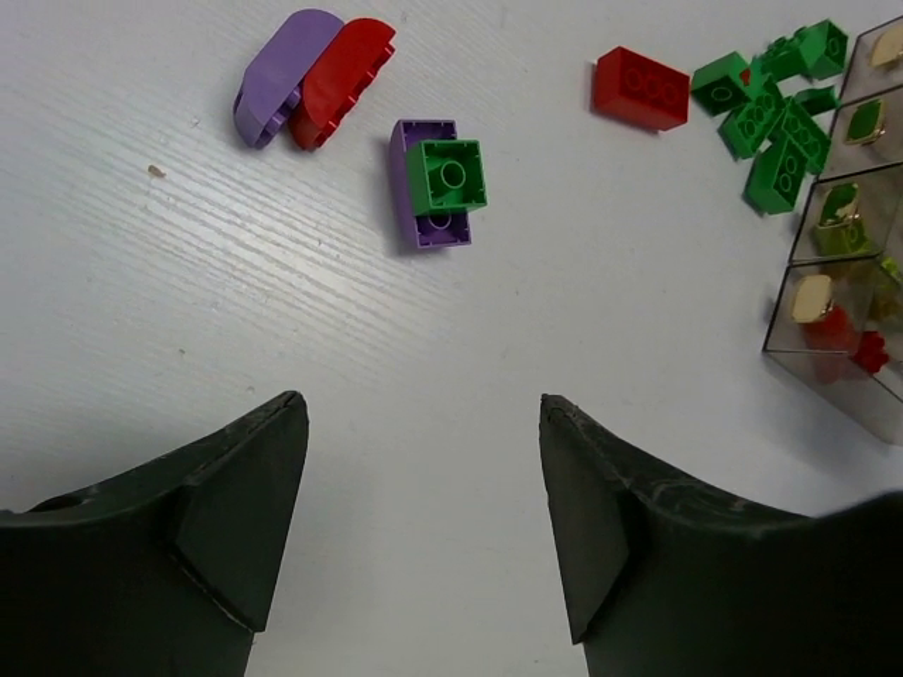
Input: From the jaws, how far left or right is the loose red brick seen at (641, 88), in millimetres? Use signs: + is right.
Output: 128
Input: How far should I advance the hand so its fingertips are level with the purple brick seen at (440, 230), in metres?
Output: 0.145
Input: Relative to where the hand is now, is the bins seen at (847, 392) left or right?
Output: right
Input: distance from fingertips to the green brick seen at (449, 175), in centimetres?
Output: 15.5
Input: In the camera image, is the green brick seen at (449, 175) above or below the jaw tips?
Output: above
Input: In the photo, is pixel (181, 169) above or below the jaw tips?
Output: above
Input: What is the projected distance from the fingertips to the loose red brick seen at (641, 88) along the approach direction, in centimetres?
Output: 26.0
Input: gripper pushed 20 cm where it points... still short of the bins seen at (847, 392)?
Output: nope
